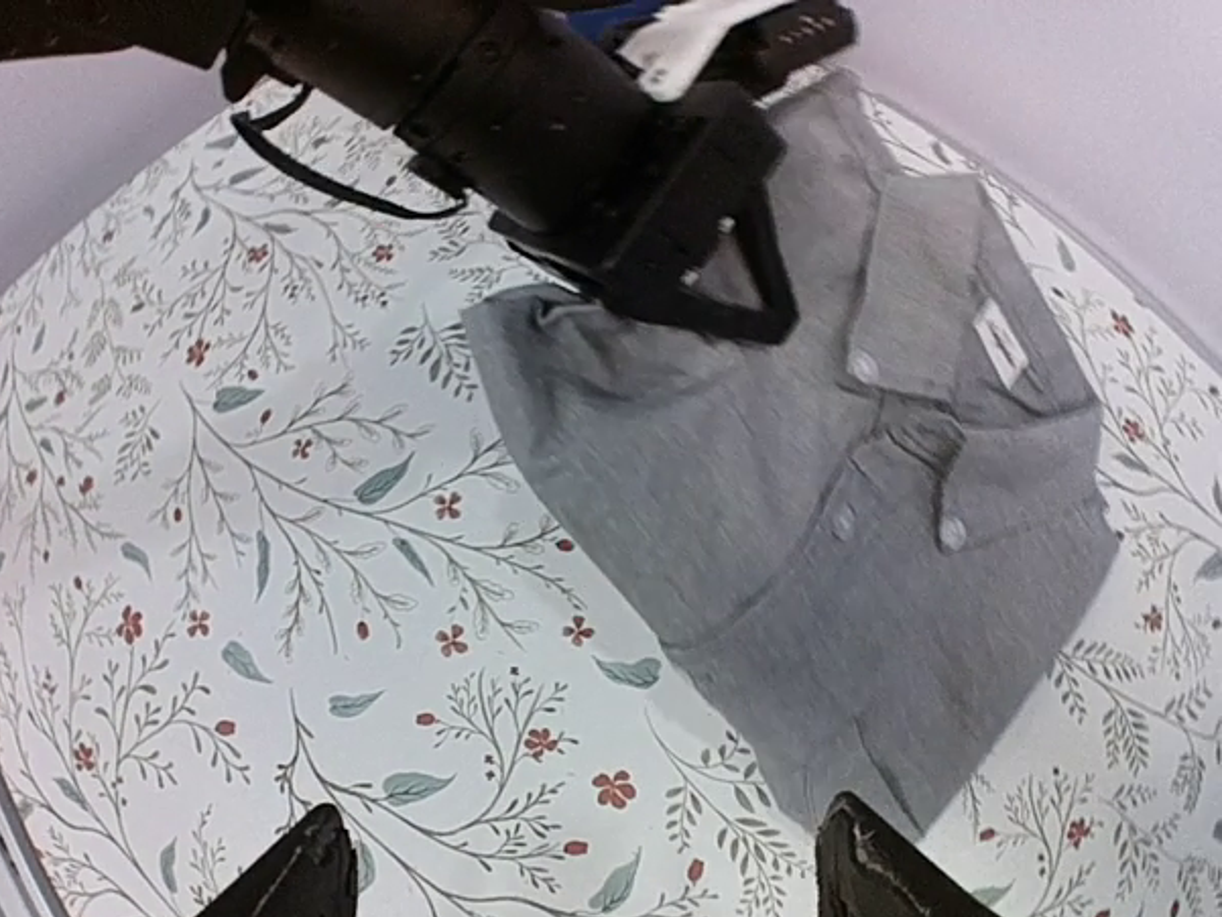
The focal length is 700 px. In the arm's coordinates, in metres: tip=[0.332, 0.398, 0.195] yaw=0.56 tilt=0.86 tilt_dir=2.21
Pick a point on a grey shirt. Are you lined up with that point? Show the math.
Grey shirt: at (848, 517)
Where the gripper would land if lowered vertically: (623, 794)
Offset right in the picture ≈ 0.098 m
Offset up in the picture ≈ 0.106 m
Picture right, in the arm's axes = (cos(yaw), sin(yaw)) = (cos(0.56), sin(0.56)) = (0.847, 0.531)
Picture up, in the arm's axes = (-sin(yaw), cos(yaw)) = (-0.531, 0.847)
Move = offset right * picture right + offset up * picture up = 0.098 * (0.847, 0.531) + 0.106 * (-0.531, 0.847) = (0.027, 0.142) m
New position = tip + move = (0.332, 0.398) + (0.027, 0.142) = (0.359, 0.540) m
Length of the move = sqrt(0.027^2 + 0.142^2) = 0.145 m
Lined up (within 0.02 m)? 0.145 >= 0.02, so no
